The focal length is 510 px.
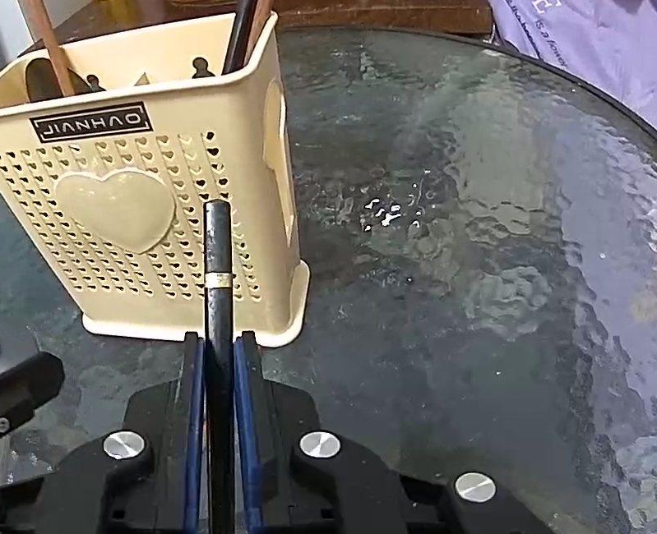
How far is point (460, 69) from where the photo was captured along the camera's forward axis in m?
0.481

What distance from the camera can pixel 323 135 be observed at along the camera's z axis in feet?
1.355

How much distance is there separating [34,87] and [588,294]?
331 millimetres

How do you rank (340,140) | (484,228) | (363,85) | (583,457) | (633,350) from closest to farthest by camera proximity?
(583,457)
(633,350)
(484,228)
(340,140)
(363,85)

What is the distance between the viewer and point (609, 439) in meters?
0.212

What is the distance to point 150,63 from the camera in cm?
22.0

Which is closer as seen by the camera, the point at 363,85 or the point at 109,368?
the point at 109,368

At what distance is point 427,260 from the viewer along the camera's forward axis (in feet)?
1.004

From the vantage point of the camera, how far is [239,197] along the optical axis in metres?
0.194

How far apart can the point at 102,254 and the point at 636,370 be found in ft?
0.949

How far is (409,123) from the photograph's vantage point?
0.416m

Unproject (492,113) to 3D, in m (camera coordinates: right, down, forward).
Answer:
(0.149, -0.128, 0.415)

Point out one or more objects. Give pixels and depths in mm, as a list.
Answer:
- thin black chopstick [216, 276]: 121 mm

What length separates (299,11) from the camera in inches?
25.15

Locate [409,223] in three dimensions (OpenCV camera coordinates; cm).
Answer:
(5.4, -2.8, 32.9)

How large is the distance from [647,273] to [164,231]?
0.286 meters

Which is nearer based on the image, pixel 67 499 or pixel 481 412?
pixel 67 499

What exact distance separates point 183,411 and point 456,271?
0.236 m
